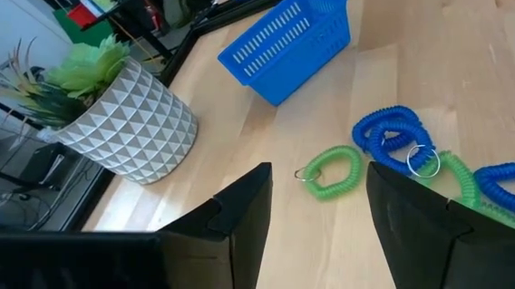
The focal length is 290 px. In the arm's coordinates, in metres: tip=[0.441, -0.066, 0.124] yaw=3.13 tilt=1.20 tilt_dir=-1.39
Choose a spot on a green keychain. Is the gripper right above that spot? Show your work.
Green keychain: at (334, 172)
Going straight down, the gripper lands at: (391, 286)
Error right in the picture ≈ -0.027 m
Error up in the picture ≈ 0.098 m
Picture right, in the arm's axes = (cos(yaw), sin(yaw)) = (cos(3.13), sin(3.13)) = (-1.000, 0.012)
Picture up, in the arm's axes = (-sin(yaw), cos(yaw)) = (-0.012, -1.000)
Move = error right × picture right + error up × picture up = -0.027 × (-1.000, 0.012) + 0.098 × (-0.012, -1.000) = (0.026, -0.098) m
Target = tip + move = (0.441, -0.066) + (0.026, -0.098) = (0.467, -0.164) m
Length of the move = √(0.026² + (-0.098)²) = 0.101 m
Lined up (within 0.02 m)? 0.101 ≥ 0.02, so no
